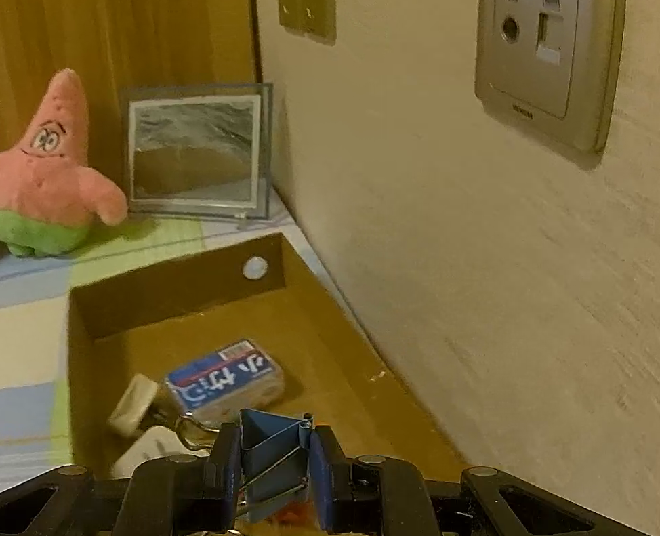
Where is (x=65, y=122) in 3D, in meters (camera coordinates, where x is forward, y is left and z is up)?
(0.568, 0.330, 0.194)

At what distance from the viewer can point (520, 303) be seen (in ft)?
0.800

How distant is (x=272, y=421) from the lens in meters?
0.142

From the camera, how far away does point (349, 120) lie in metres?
0.418

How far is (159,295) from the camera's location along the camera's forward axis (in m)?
0.466

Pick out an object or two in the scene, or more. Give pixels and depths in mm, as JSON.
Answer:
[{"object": "tray", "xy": [175, 308], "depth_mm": 479}, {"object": "blue binder clip", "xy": [274, 447], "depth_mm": 133}]

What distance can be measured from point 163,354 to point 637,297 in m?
0.390

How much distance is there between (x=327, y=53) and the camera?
433 mm

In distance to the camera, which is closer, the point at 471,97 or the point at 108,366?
the point at 471,97

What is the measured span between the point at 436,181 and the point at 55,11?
56.3 cm

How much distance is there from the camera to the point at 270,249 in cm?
49.8

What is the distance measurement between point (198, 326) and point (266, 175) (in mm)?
227

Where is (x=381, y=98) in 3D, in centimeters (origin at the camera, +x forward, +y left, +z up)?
(35.0, -3.9, 12.1)

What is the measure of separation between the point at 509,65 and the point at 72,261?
0.562 meters

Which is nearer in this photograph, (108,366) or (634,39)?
(634,39)

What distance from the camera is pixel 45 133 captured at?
1.848 feet

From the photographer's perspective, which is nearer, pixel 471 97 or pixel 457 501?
pixel 457 501

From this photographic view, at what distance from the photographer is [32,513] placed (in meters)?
0.068
